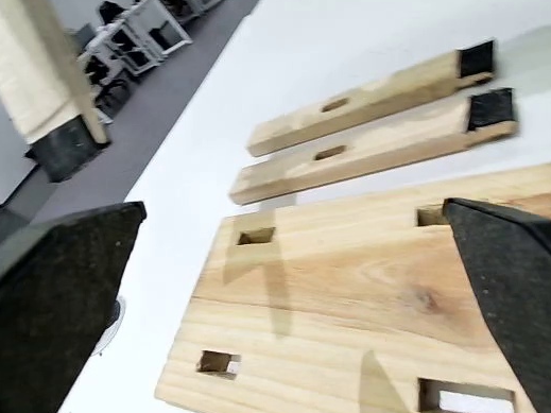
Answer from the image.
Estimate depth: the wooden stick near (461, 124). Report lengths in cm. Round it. 21 centimetres.
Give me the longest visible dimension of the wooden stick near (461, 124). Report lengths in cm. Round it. 24 centimetres.
